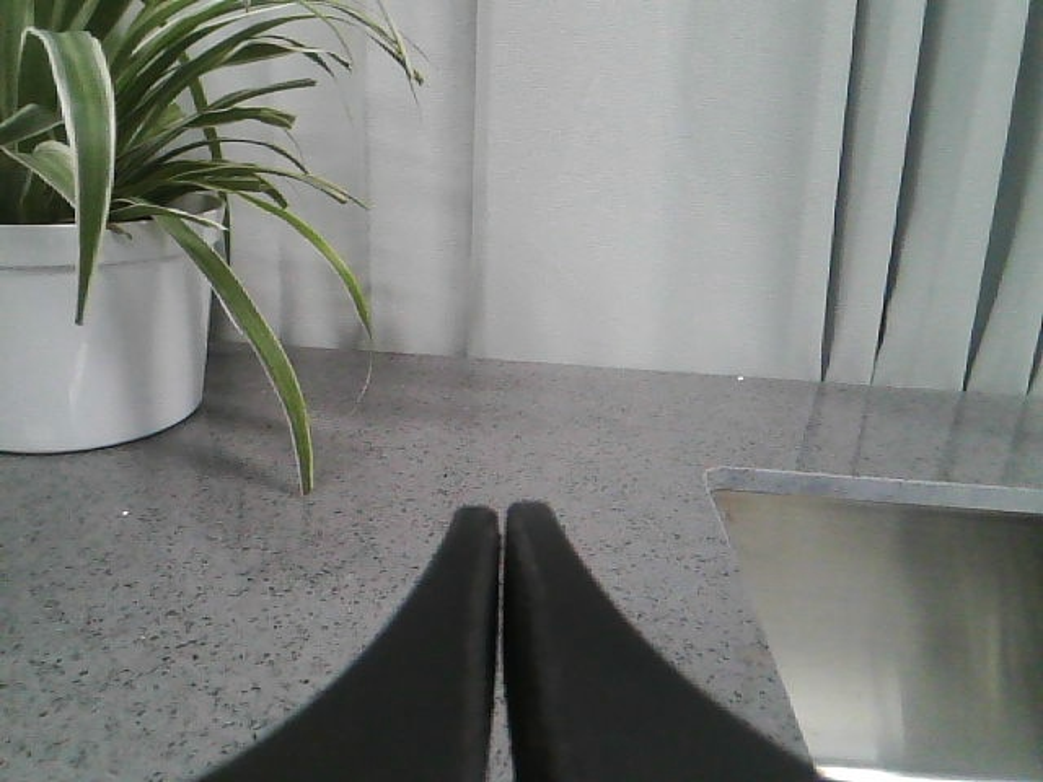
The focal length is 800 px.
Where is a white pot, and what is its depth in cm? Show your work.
Pixel: (100, 334)
Endpoints: (105, 238), (105, 447)
Apparent span = 447 − 238 = 209 px
Actual span ≈ 12.1 cm
Depth = focal length × actual span / apparent span = 800 × 12.1 / 209 = 46.3 cm
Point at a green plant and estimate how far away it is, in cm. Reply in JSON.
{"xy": [147, 98], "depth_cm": 47.4}
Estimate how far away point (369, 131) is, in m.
0.62
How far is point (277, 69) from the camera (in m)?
0.61
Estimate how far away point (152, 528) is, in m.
0.39
